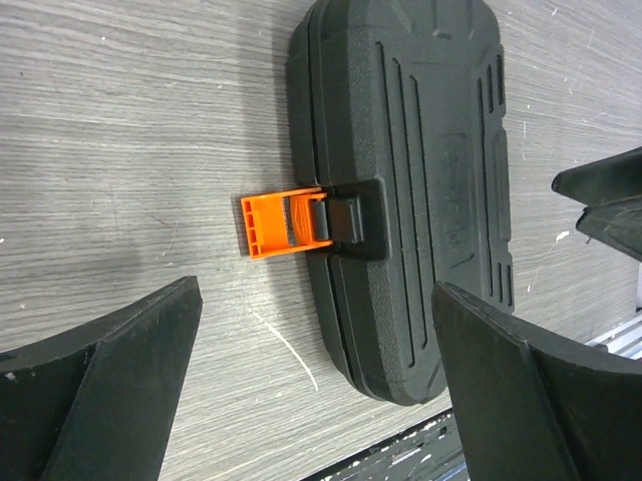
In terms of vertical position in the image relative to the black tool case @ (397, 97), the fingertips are further down.
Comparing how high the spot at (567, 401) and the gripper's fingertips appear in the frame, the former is lower.
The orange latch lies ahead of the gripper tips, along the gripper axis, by 8.0 centimetres.
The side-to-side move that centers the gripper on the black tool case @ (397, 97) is 4.2 centimetres right.
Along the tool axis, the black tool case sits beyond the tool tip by 11.0 centimetres.
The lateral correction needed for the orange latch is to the left.
